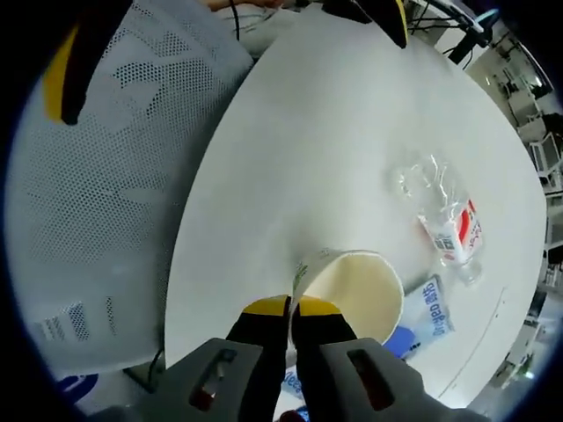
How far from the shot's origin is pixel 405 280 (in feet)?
0.519

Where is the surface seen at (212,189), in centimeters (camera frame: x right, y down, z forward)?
(-7.5, -2.3, 16.8)

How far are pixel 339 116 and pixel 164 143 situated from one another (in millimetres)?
197

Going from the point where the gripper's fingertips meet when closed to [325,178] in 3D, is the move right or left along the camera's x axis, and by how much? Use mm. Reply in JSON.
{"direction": "right", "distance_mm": 21}

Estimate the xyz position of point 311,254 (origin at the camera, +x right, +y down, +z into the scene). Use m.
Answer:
(0.019, 0.035, 0.155)

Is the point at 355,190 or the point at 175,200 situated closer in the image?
the point at 355,190

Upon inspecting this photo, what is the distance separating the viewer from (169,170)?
0.182 m

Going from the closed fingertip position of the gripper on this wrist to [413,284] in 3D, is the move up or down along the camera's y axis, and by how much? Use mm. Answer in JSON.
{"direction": "down", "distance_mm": 22}

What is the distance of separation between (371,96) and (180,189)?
262mm

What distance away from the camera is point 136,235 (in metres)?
0.167

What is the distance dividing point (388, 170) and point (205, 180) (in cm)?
18.4

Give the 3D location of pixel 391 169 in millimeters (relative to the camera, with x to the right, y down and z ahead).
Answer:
(103, -45, 165)

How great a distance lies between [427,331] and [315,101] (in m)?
0.297

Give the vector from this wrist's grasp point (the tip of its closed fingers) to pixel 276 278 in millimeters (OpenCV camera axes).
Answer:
(-23, 4, 34)

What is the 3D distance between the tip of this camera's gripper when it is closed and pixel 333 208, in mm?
76

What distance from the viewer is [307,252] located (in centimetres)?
16.2

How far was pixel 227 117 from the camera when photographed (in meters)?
0.172

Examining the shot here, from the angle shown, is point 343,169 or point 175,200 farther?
point 175,200

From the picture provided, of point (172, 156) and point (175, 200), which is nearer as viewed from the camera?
point (172, 156)

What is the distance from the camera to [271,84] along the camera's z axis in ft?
0.570

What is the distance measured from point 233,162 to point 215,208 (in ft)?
0.158

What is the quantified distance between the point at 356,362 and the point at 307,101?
0.700ft

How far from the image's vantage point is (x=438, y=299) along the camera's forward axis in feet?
0.450

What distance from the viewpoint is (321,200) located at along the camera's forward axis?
165 millimetres

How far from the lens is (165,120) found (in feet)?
0.512
